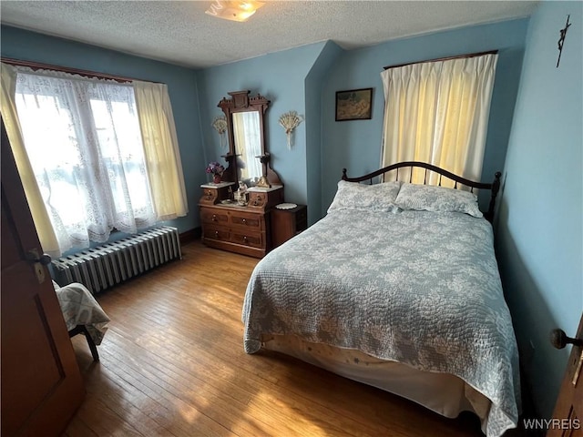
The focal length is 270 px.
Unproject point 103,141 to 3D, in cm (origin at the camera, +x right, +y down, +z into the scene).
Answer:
(-198, -81, 284)

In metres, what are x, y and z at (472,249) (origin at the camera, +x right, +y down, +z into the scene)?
(1.19, 0.21, 1.78)

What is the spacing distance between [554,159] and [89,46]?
12.8 ft

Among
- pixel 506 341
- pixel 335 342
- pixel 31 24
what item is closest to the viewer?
pixel 506 341

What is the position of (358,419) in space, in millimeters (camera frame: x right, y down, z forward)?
(357, 1072, 1438)

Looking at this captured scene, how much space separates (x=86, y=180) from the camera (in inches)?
106

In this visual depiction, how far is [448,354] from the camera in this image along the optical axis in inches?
49.1

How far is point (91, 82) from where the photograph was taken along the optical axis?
2.68 metres

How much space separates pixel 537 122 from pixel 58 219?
3.88m

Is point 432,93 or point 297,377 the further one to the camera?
point 432,93

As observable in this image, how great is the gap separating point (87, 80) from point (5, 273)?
2323mm

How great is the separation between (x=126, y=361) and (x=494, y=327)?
222 centimetres

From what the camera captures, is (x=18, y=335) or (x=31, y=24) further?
(x=31, y=24)

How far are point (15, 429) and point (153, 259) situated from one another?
2082mm

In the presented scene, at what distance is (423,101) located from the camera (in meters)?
2.81

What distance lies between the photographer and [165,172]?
3.45m

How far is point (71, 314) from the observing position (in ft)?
5.68

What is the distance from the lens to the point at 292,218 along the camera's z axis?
3.27m

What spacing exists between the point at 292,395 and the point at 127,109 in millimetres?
3261

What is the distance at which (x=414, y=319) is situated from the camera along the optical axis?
4.25 feet

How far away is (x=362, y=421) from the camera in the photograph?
142 cm

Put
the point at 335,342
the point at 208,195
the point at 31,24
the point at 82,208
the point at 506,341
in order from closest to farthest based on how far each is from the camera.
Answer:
1. the point at 506,341
2. the point at 335,342
3. the point at 31,24
4. the point at 82,208
5. the point at 208,195
